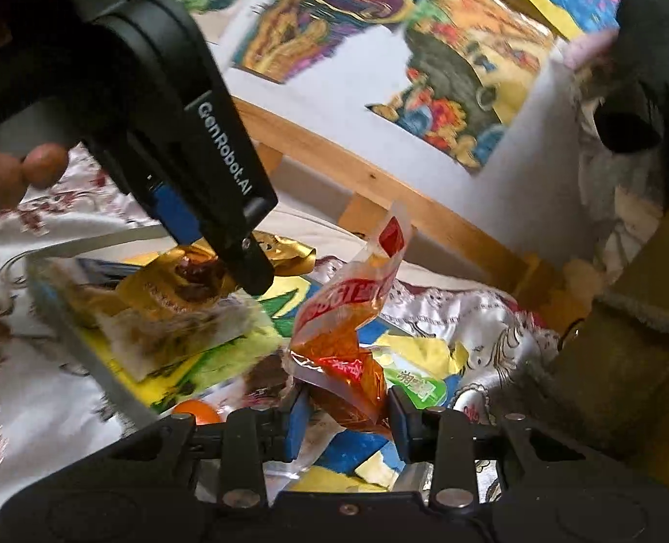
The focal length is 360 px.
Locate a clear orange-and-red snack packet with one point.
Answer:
(345,341)

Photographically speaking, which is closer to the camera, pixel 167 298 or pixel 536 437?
pixel 536 437

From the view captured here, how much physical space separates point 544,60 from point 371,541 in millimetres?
779

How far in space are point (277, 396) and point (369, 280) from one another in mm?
133

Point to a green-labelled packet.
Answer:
(418, 384)

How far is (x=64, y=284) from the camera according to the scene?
218 millimetres

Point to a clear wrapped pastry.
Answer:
(175, 331)

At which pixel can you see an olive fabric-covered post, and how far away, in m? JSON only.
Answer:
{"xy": [637, 321], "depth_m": 0.192}

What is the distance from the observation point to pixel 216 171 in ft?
0.333

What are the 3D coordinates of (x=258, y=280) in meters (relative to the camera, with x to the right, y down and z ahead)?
(-0.036, 0.004, 0.171)

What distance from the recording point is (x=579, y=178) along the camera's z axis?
507mm

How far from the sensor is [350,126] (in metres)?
0.632

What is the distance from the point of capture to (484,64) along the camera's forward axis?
1.829 feet

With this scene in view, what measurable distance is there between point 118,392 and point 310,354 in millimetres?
136

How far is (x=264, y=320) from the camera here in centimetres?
35.3

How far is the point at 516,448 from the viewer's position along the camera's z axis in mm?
67

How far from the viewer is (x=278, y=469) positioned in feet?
0.560

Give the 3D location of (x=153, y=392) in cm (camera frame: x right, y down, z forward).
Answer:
(-11.2, 7.1, 19.5)

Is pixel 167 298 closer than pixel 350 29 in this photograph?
Yes

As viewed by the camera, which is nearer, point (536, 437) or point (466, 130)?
point (536, 437)

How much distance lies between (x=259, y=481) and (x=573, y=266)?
0.659 meters
